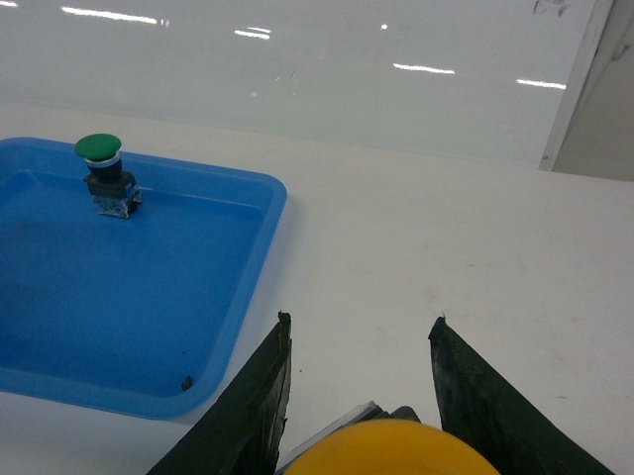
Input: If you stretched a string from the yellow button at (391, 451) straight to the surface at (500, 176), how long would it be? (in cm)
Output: The yellow button at (391, 451) and the surface at (500, 176) sit about 52.8 centimetres from each other.
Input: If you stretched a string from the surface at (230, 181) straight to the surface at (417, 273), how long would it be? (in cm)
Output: The surface at (230, 181) and the surface at (417, 273) sit about 21.2 centimetres from each other.
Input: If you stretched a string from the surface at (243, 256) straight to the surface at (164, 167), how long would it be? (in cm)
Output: The surface at (243, 256) and the surface at (164, 167) sit about 13.6 centimetres from each other.
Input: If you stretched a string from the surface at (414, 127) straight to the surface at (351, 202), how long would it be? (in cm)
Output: The surface at (414, 127) and the surface at (351, 202) sit about 17.9 centimetres from each other.
